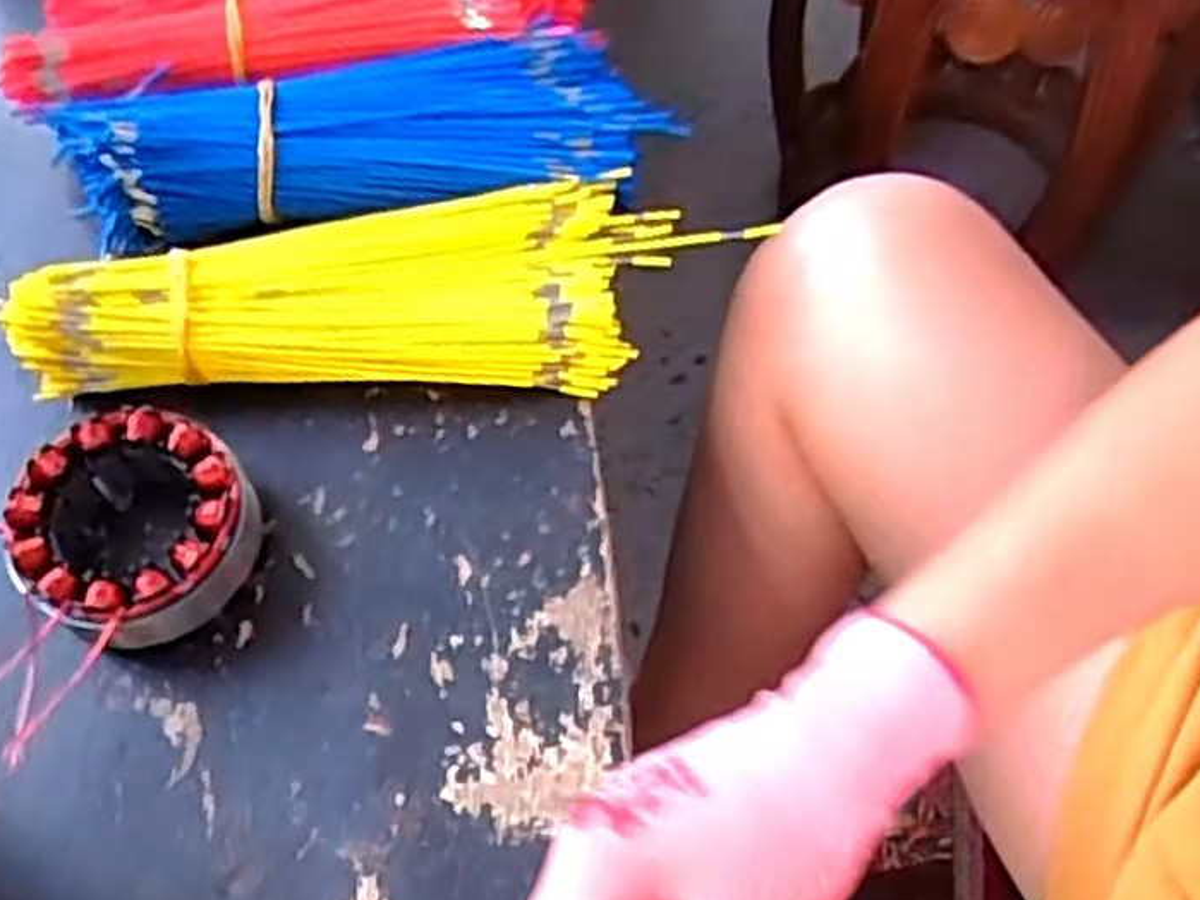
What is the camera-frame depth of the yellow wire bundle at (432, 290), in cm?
49.0
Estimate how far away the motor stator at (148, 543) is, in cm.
45.1
